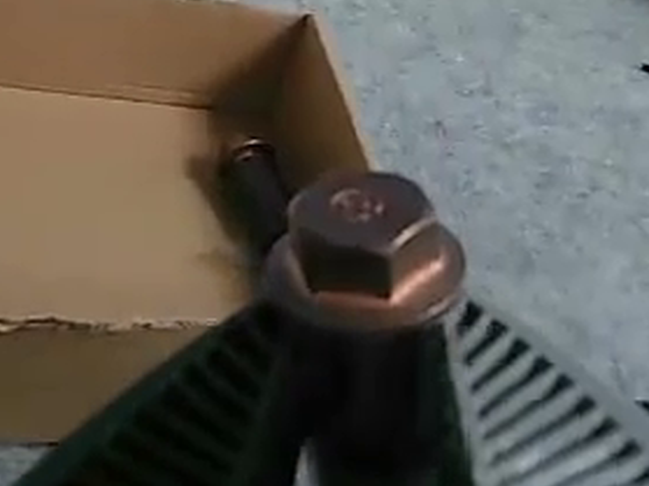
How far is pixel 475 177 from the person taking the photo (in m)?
0.432

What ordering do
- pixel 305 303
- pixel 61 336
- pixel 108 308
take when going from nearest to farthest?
1. pixel 305 303
2. pixel 61 336
3. pixel 108 308

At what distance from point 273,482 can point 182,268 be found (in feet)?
0.711

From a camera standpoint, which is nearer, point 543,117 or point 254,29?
point 254,29

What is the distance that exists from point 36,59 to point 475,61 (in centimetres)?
22.5

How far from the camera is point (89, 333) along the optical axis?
24.9cm

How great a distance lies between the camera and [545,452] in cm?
9.5

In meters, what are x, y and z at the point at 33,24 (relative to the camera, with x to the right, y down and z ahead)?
(-0.098, -0.074, 0.357)

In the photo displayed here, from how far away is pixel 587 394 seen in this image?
0.103 meters

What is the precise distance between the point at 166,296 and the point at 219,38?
0.371 feet

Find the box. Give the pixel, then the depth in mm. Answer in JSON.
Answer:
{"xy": [1, 175], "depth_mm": 330}

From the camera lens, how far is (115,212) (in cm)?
33.2

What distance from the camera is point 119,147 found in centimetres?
35.5

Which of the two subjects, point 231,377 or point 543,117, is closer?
point 231,377

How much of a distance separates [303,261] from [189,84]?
281 millimetres

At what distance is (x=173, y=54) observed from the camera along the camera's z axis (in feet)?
1.238

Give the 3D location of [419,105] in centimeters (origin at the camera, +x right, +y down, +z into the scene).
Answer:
(4.2, -6.1, 46.1)

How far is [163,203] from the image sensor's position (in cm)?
34.1

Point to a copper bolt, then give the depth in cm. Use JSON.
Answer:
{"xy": [366, 245], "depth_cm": 11.2}
